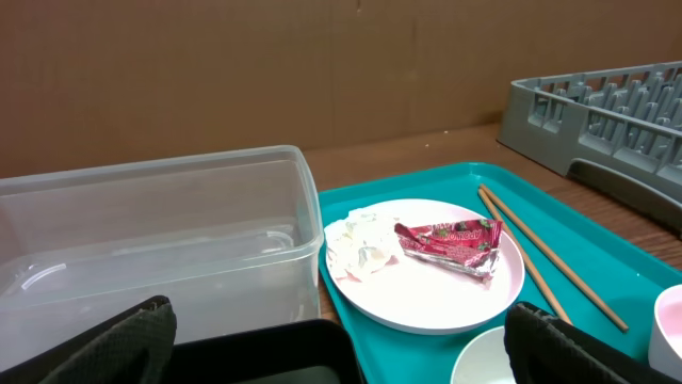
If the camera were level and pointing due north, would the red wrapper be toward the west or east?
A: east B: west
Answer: A
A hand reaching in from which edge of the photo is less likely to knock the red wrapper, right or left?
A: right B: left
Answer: B
